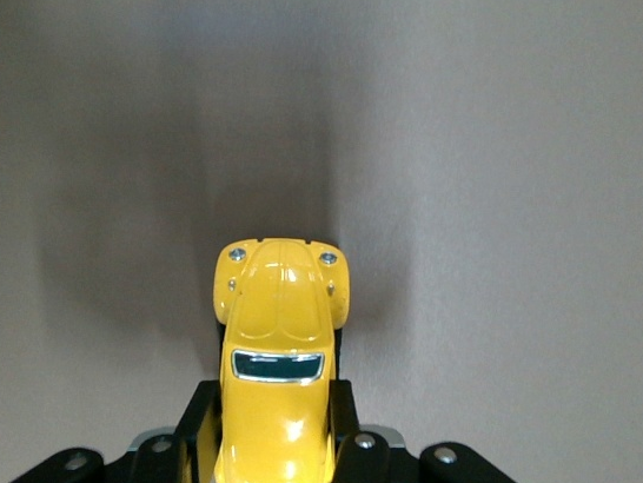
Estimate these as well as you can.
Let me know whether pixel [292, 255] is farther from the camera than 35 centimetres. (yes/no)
no
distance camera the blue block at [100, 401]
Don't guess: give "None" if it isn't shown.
None
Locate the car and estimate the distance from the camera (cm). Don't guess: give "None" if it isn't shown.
[276, 381], 13.6 centimetres
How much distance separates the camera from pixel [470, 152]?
Roughly 16.1 centimetres from the viewpoint.
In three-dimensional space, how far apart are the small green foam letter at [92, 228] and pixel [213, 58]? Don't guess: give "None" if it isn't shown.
None
